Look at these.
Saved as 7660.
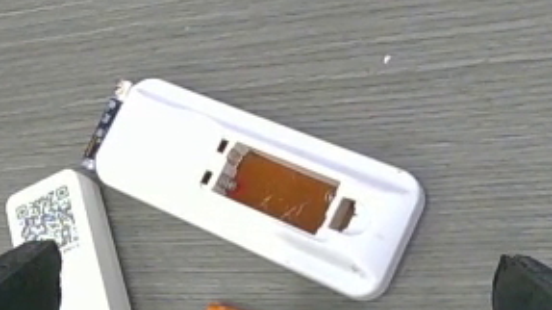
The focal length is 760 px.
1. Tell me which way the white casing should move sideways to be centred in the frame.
Right.
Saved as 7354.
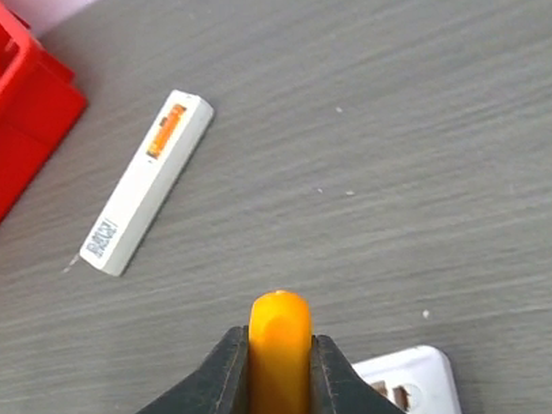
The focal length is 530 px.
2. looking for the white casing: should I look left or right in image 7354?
Left.
